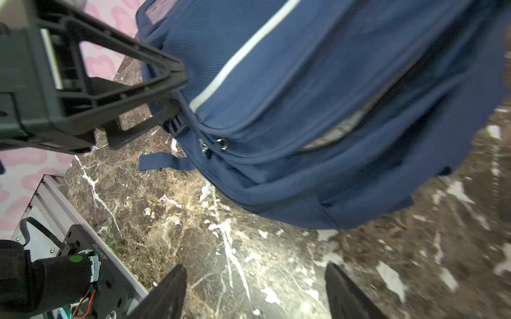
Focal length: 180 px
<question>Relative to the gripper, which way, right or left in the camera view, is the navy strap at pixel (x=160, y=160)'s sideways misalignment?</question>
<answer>left</answer>
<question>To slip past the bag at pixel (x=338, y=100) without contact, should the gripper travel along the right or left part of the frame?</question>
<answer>left</answer>
